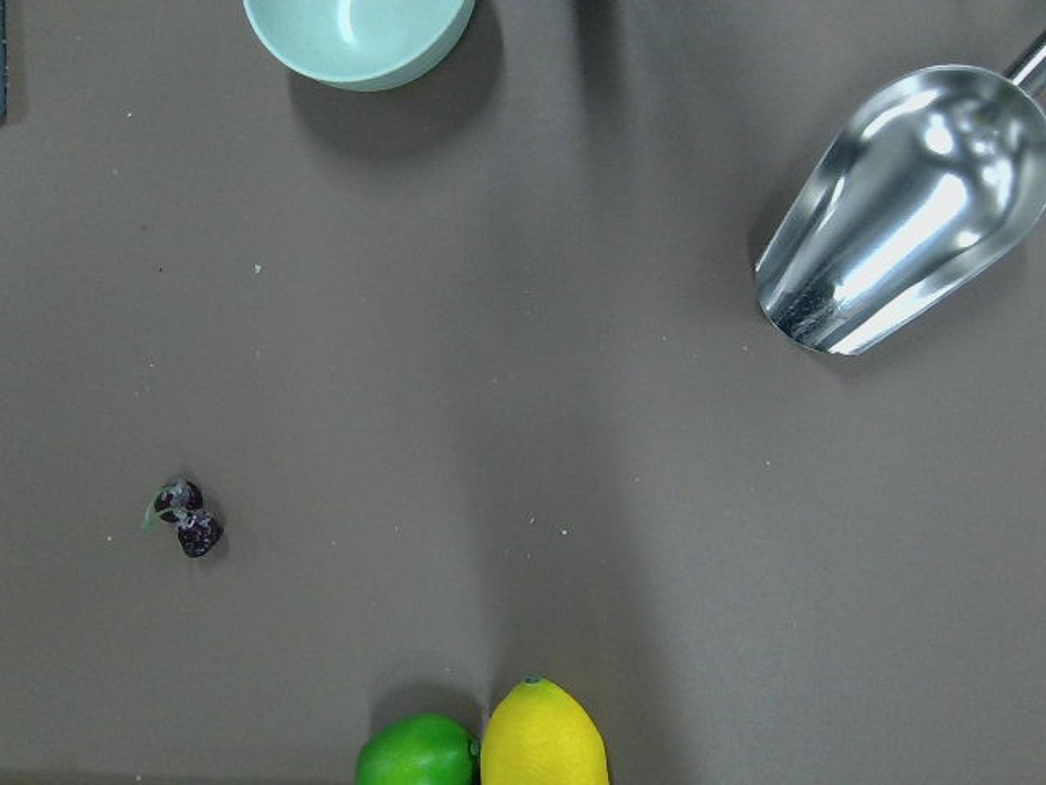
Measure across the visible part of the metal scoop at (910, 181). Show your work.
Real span ≈ 9.9 cm
Edge pixels: (860, 109), (976, 277)
Apparent span = sqrt((976 - 860)^2 + (277 - 109)^2) = 204 px
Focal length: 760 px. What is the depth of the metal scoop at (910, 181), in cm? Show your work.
Distance = focal length * real span / apparent span = 760 * 9.9 / 204 = 36.9 cm
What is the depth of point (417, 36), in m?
0.443
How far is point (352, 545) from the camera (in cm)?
45.4
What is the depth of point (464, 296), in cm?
44.1
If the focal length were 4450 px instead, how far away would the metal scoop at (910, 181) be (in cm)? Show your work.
Distance = focal length * real span / apparent span = 4450 * 9.9 / 204 = 216.0 cm
